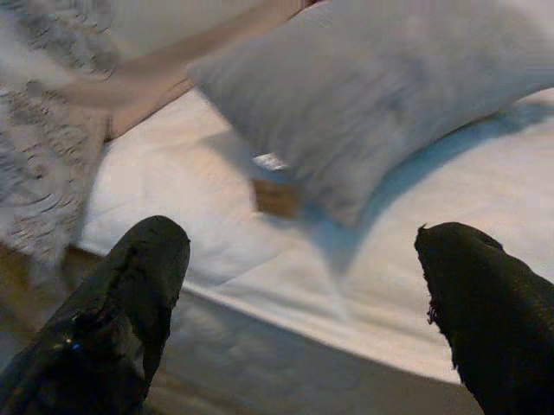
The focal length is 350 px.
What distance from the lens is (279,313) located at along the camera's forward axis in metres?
0.343

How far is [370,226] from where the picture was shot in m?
0.356

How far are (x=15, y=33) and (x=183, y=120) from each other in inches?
9.03

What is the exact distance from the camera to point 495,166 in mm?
397

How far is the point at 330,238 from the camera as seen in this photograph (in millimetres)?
358

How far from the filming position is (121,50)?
55.6cm

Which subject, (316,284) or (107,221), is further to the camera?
(107,221)

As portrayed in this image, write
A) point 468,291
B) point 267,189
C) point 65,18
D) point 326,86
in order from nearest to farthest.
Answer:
point 468,291 < point 326,86 < point 267,189 < point 65,18

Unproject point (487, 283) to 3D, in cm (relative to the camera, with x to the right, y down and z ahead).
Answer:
(4.4, 1.6, 7.3)

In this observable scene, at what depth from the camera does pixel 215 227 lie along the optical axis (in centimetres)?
39.3

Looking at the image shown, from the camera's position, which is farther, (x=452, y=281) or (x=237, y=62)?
(x=237, y=62)

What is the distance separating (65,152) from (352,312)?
13.97 inches

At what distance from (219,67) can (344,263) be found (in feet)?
0.839

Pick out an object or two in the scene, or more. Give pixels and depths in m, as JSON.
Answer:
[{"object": "pillow", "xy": [372, 87], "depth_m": 0.298}]

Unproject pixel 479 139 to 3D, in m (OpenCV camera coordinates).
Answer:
(0.255, -0.081, 0.441)

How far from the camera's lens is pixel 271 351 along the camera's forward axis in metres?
0.387

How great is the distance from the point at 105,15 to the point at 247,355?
20.73 inches

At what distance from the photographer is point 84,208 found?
414 millimetres
